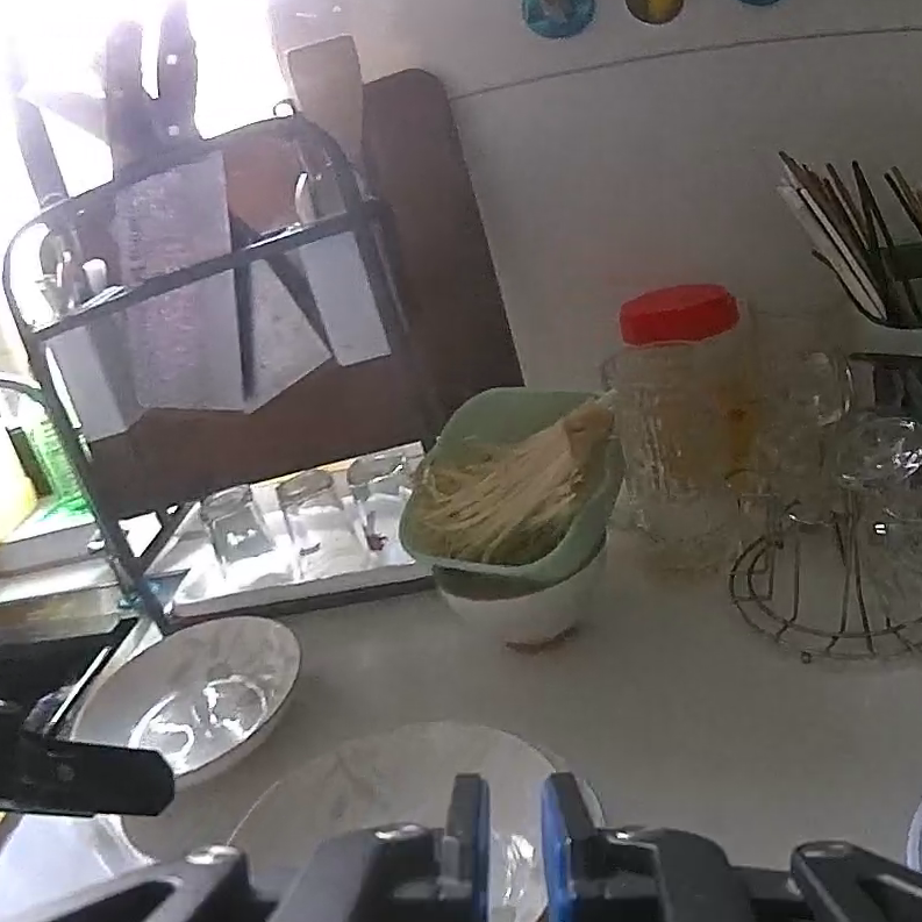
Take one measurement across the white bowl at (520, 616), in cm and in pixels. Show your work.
Physical size ≈ 8.7 cm
Edges: (455, 613), (591, 593)
Apparent size = √((591 − 455)² + (613 − 593)²) = 137 px
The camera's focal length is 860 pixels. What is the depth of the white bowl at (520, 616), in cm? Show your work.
Distance = focal length × physical size / apparent size = 860 × 8.7 / 137 = 54.6 cm
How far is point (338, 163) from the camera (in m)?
0.515
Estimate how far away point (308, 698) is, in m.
0.593
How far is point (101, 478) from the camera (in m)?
0.685
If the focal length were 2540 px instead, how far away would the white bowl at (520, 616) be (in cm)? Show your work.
Distance = focal length × physical size / apparent size = 2540 × 8.7 / 137 = 161.3 cm
